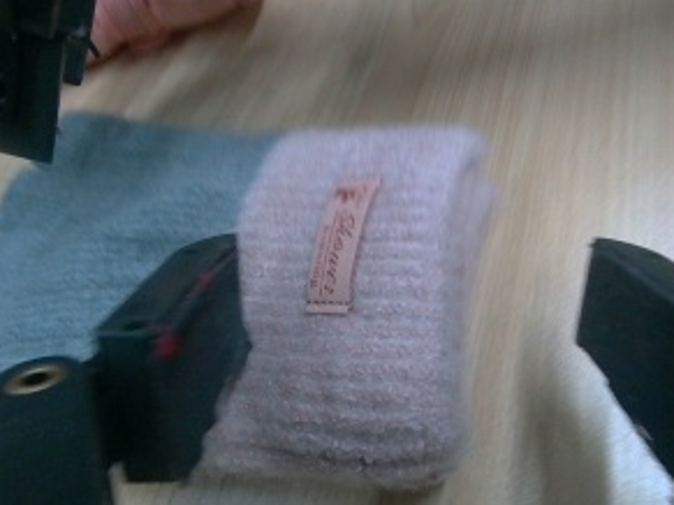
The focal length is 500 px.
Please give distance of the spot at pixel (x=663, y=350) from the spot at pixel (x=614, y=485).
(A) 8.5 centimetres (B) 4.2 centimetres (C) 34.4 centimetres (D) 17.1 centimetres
(B)
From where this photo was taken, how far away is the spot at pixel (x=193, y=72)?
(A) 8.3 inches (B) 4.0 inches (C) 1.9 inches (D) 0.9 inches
(A)
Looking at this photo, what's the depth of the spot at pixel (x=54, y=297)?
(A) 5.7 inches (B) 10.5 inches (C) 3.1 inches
(A)
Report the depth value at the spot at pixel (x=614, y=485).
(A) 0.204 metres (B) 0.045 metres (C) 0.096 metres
(C)
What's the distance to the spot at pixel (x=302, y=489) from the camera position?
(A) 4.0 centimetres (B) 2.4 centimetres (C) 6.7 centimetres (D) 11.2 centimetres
(D)
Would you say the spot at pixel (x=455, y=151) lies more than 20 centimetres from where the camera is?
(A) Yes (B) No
(B)
